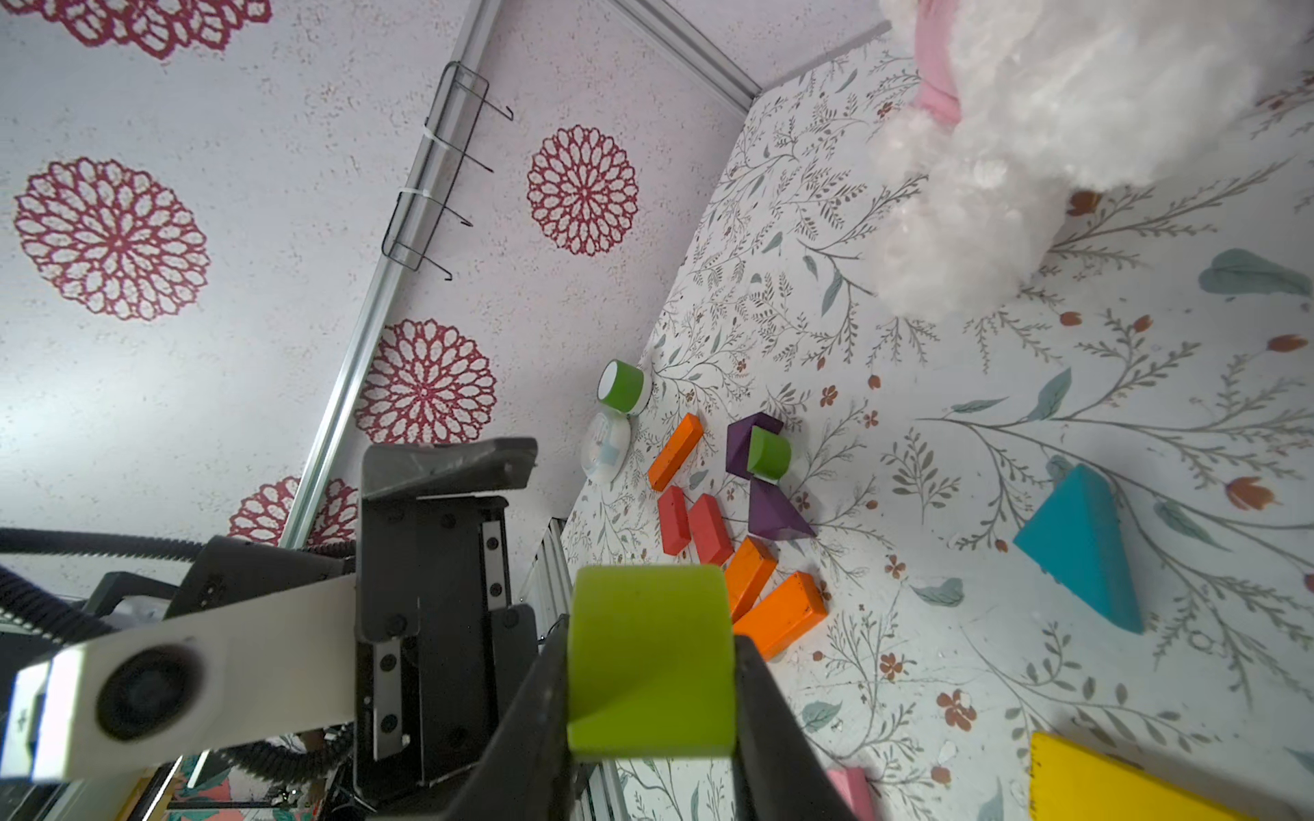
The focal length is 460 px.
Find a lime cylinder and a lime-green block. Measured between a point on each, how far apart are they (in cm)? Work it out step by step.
Lime cylinder: at (623, 386), depth ≈ 62.6 cm
Lime-green block: at (650, 648), depth ≈ 8.2 cm
Gap across the image ≈ 7.3 cm
Depth gap = 62.6 − 8.2 = 54.4 cm
Straight-line distance = √(gap across the image² + depth gap²) = √(7.3² + 54.4²) = 54.9 cm
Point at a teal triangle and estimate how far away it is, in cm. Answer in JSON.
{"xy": [1070, 537], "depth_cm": 18.7}
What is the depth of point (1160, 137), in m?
0.152
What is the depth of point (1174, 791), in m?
0.154
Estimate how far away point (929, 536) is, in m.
0.261
